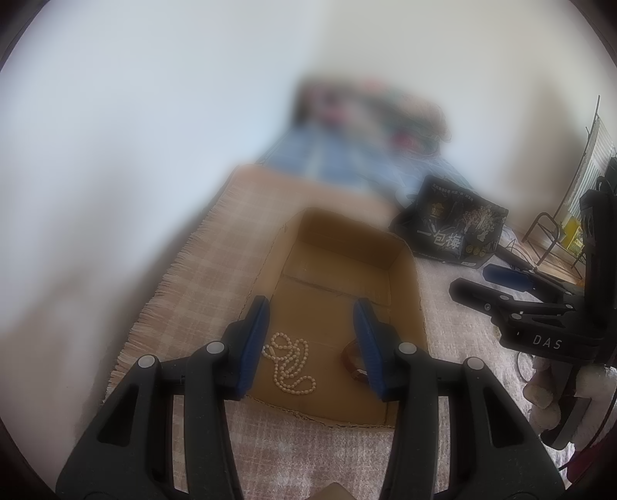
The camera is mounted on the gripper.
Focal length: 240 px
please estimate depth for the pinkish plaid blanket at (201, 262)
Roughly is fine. 11 inches.
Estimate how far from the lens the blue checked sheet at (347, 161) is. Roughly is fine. 30 inches.
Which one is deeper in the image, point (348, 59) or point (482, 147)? Point (482, 147).
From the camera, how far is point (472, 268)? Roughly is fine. 17 inches.
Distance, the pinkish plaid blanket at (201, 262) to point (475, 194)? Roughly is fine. 18 inches.
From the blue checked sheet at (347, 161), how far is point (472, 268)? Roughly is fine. 20 inches.
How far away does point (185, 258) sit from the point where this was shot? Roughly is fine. 11 inches.
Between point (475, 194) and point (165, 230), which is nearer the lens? Point (165, 230).
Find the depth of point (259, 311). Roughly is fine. 4 inches.
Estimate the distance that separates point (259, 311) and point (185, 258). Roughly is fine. 9 inches.
